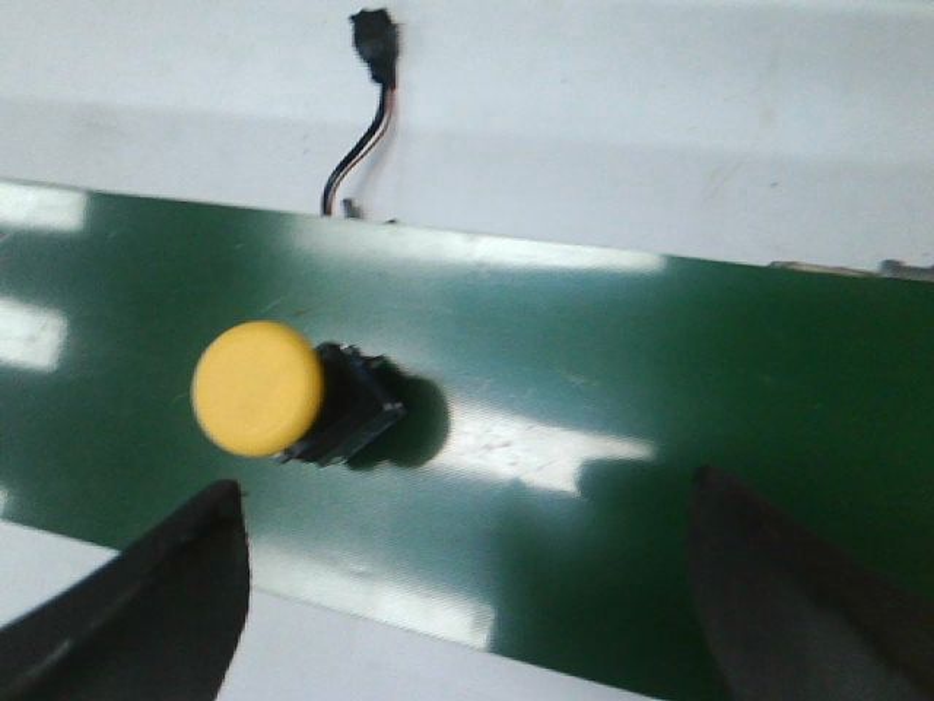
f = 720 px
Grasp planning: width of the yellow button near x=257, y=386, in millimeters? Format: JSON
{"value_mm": 33}
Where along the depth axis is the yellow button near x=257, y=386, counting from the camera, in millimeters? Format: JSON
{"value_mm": 179}
